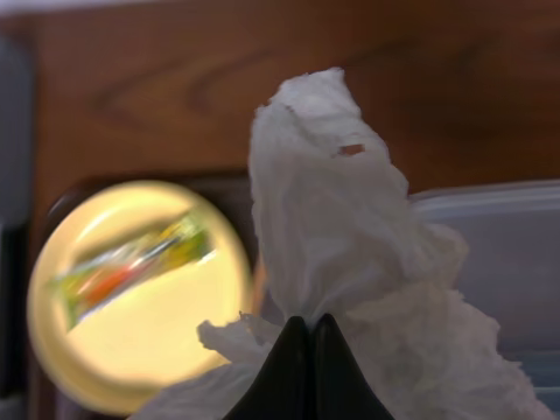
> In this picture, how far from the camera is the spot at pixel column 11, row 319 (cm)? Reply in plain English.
The depth at the spot at pixel column 11, row 319 is 34.4 cm.
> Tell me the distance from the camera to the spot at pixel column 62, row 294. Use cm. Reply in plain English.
Measured from the camera, the spot at pixel column 62, row 294 is 34.7 cm away.
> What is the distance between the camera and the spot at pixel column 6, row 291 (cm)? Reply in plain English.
From the lens, the spot at pixel column 6, row 291 is about 34.0 cm away.
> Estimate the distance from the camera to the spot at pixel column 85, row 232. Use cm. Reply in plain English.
The distance between the lens and the spot at pixel column 85, row 232 is 34.7 cm.
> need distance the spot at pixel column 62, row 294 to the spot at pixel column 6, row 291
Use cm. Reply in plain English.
The actual distance between the spot at pixel column 62, row 294 and the spot at pixel column 6, row 291 is close to 4.4 cm.
